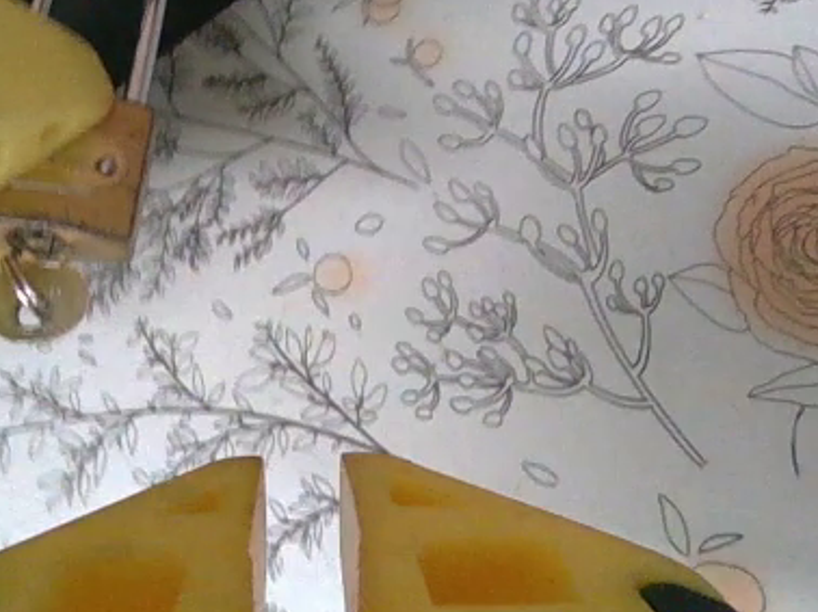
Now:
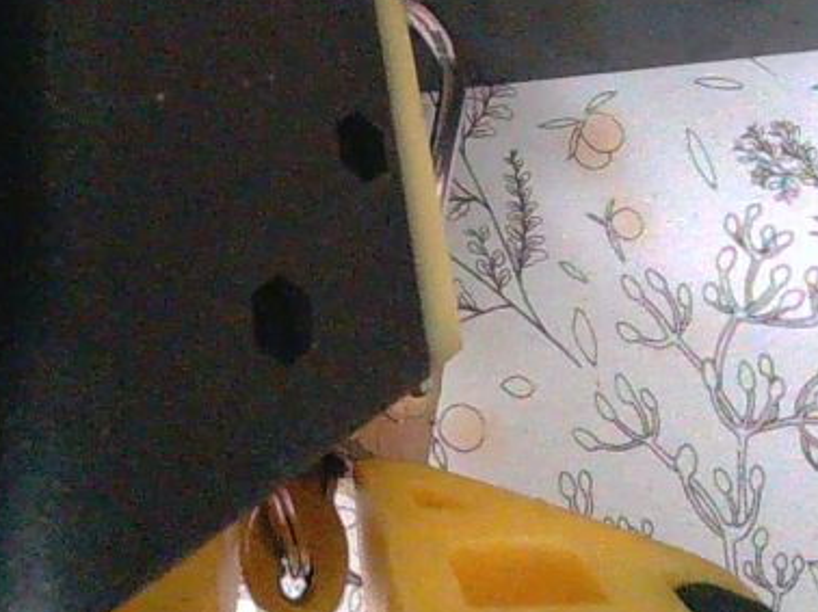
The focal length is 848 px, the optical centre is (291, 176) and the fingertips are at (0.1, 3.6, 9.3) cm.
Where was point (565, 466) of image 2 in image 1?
[425, 272]
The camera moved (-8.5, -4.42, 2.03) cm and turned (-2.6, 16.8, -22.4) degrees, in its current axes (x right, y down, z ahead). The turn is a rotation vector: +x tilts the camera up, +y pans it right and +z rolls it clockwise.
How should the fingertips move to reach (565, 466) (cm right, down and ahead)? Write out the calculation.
In image 1: (425, 272)
Lens distortion: small
With the camera's turn undone = (425, 272) rotated by (2.6, -16.8, 22.4) degrees = (141, 229)
Shift in x = 141 − 565 = -424 px
Pixels from centre = 141 − 291 = -150 px
Depth = (focal length × move right − pixels from centre × move ahead) ÷ shift = (848 × (-8.5) − (-150) × 2.03) ÷ (-424) = (-7208 − (-304.5)) ÷ (-424) = -6903.5 ÷ (-424) = 16.3 cm
Right of the camera = (x − centre x) × depth ÷ focal length = (565 − 291) × 16.3 ÷ 848 = 5.3 cm
Down from the camera = (y − centre y) × depth ÷ focal length = (466 − 176) × 16.3 ÷ 848 = 5.6 cm
Offset = (right, down, depth) − fingertips = (5.3, 5.6, 16.3) − (0.1, 3.6, 9.3) = (5.2, 2.0, 7.0) cm
Between the fingers? no
